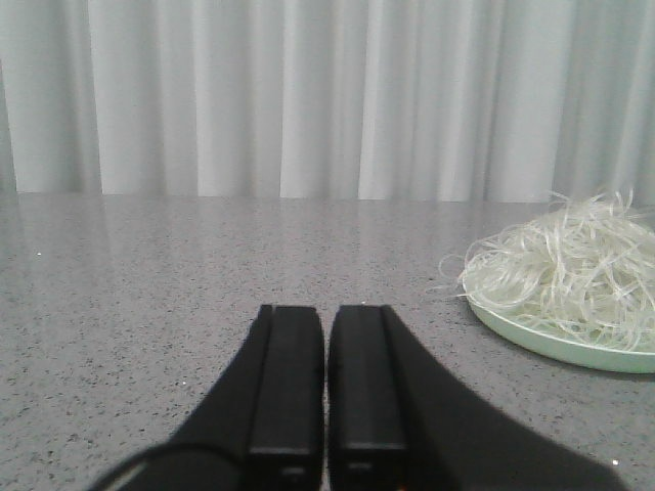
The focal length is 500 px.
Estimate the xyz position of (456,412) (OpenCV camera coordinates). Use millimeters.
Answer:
(19, 28, 74)

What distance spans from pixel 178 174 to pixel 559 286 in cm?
63.0

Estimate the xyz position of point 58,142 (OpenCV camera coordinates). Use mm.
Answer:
(-431, -128, 810)

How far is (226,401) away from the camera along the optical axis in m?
0.08

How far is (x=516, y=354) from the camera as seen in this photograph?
346 millimetres

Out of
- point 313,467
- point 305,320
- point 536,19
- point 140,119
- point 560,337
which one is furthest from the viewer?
point 140,119

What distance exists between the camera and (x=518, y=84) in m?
0.78

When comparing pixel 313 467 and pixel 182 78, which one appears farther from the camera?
pixel 182 78

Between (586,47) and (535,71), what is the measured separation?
0.09 meters

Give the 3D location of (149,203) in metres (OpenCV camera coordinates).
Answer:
(-0.272, -0.030, 0.768)

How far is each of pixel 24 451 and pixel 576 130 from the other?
2.691 feet

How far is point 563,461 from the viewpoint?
6.3 centimetres

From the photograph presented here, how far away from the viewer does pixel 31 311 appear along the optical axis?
1.312 feet

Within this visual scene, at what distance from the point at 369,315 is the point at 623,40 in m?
0.83

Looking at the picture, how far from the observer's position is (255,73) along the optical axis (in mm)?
773

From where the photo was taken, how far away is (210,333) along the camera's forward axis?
1.203 ft

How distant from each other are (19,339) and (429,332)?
29.3cm

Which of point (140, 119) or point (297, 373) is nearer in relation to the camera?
point (297, 373)

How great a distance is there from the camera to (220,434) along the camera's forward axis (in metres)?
0.07

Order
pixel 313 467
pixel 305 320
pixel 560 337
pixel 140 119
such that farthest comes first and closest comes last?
pixel 140 119 → pixel 560 337 → pixel 305 320 → pixel 313 467

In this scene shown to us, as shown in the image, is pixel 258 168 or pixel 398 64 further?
pixel 258 168

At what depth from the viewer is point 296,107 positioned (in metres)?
0.77

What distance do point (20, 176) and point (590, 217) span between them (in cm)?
80.6
